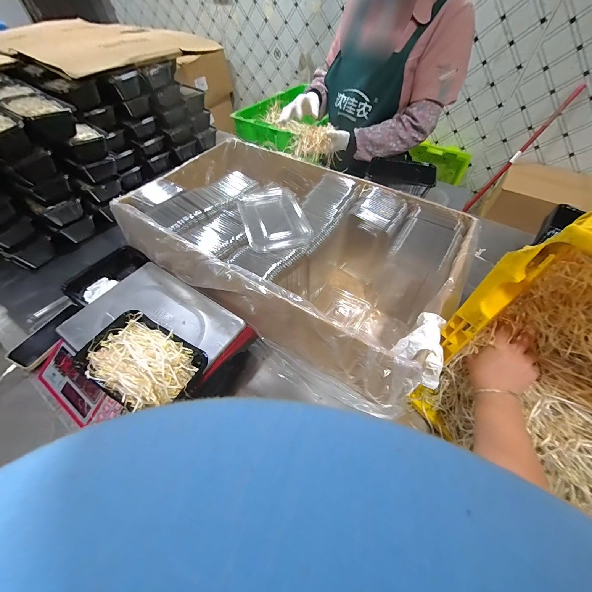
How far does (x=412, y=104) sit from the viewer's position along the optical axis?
0.809 m

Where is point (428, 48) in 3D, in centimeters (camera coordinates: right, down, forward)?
(35.4, -66.4, 72.1)

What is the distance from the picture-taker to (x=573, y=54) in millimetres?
1254

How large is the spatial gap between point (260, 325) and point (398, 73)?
0.814 m

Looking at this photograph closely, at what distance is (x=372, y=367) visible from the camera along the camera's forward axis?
388 millimetres

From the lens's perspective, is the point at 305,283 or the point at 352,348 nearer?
the point at 352,348

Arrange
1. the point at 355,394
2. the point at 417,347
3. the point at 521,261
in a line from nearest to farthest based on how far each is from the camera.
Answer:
the point at 521,261 → the point at 417,347 → the point at 355,394

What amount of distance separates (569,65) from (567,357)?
172.7 cm

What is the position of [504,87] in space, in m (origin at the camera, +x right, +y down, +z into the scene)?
(1.121, -1.121, 1.443)

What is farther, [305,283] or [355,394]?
[305,283]

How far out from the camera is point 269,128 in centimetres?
117.0

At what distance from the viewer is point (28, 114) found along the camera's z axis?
63.1 centimetres

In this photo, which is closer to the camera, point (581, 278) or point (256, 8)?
point (581, 278)

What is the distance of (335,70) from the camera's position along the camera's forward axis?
884mm

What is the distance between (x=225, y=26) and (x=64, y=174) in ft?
6.672

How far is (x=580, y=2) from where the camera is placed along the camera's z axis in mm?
1146

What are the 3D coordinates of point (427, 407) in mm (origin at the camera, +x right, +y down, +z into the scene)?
(245, 209, 502)

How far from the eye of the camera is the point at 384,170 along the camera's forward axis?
777 millimetres

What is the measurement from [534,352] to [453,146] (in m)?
1.802

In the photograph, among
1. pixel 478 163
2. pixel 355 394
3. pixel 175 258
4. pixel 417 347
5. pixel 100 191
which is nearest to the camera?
pixel 417 347

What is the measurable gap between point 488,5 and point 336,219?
5.246ft

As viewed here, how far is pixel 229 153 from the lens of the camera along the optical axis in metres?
0.830

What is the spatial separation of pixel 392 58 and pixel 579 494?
3.323 feet
